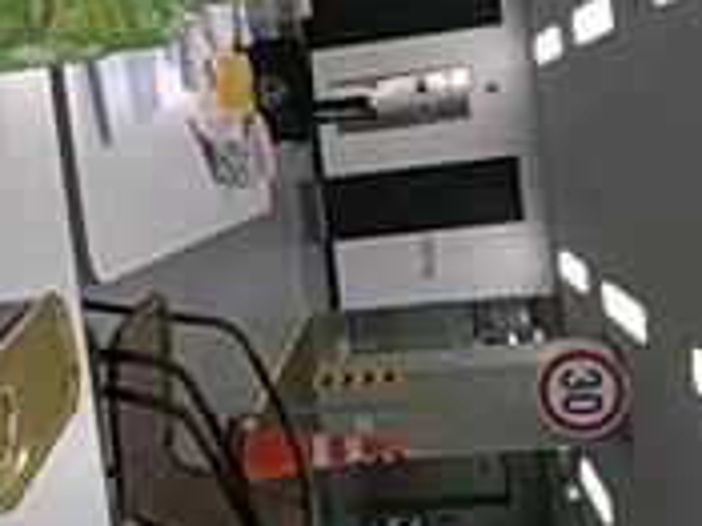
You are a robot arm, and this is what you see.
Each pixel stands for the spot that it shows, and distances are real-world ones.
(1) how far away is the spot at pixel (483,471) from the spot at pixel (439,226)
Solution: 6.8 feet
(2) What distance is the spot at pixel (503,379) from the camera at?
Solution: 15.7 feet
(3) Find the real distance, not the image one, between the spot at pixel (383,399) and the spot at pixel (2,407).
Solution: 15.7 feet
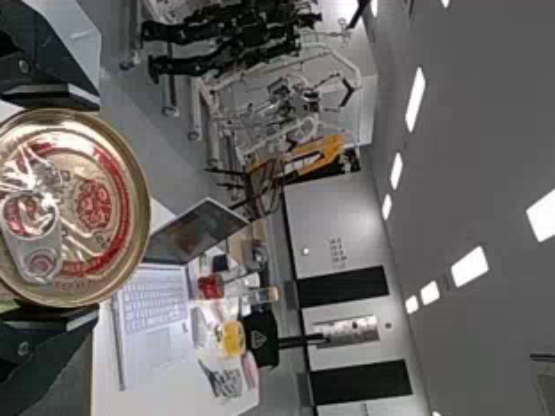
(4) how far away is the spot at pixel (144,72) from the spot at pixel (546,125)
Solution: 9.5 feet
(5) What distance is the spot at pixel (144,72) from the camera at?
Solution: 9.5 feet
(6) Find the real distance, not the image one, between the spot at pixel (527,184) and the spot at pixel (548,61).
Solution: 2.9 feet
